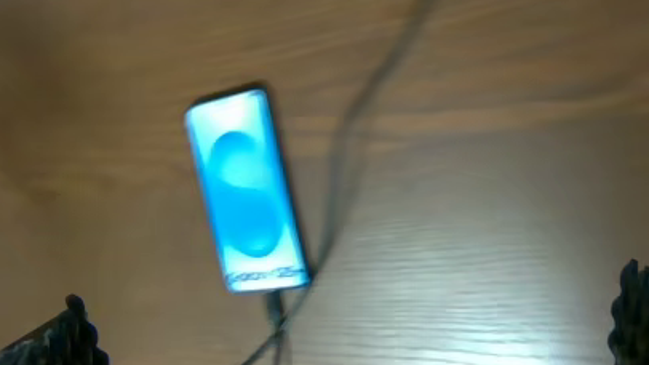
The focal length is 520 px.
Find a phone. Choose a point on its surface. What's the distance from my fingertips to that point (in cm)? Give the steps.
Where the fingertips would meet: pixel (337, 337), depth: about 9.5 cm
Phone: pixel (232, 132), depth: about 40.8 cm
Forward = object depth - fingertip depth = 40.8 - 9.5 = 31.3 cm
Right of the fingertips: about -8.3 cm
Down from the fingertips: about -4.6 cm
Total distance = sqrt(forward^2 + right^2 + down^2) = sqrt(31.3^2 + (-8.3)^2 + (-4.6)^2) = 32.7 cm
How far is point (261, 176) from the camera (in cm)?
40.3
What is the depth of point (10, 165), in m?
0.51
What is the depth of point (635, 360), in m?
0.08
